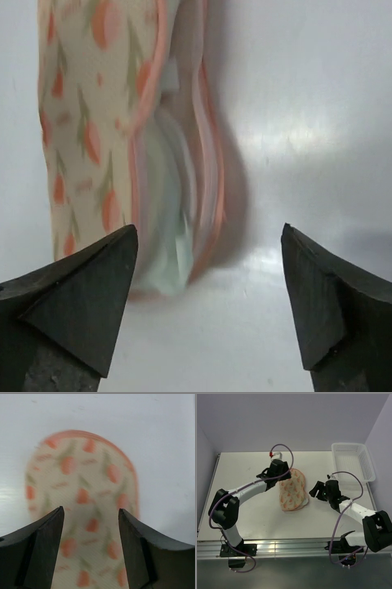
Looking at the image, how far left or right of the fingertips is the soft pale mint-green bra @ (168, 253)?
Answer:
1.2 inches left
How much reach is still needed along the approach axis to get level with the soft pale mint-green bra @ (168, 253)?
Answer:
1.1 inches
